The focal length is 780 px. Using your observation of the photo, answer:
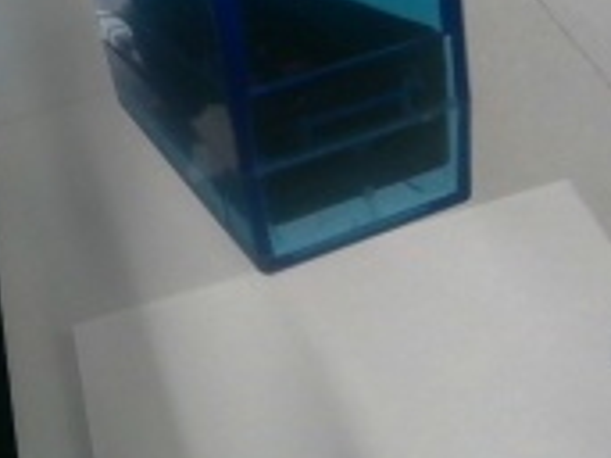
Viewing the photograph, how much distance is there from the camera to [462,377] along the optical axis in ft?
0.675

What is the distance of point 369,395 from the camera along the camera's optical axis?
20.5cm

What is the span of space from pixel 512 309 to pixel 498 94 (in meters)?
0.075

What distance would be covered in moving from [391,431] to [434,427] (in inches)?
0.41

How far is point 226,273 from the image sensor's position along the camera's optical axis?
0.225m

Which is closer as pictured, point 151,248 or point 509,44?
point 151,248

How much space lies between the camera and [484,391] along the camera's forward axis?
204mm

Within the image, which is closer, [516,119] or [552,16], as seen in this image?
[516,119]

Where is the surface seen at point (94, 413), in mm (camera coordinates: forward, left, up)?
(205, 57, -49)

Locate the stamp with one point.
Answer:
(276, 5)

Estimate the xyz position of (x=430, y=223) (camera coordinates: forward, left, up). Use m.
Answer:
(0.230, -0.035, 0.002)

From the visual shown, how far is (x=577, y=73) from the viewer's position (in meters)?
0.256

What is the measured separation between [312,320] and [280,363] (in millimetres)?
15

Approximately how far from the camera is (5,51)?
0.929 ft

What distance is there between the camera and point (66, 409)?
0.676 feet

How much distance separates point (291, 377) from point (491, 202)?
7.8 centimetres

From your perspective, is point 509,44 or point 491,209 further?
point 509,44

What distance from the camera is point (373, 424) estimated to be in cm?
20.0
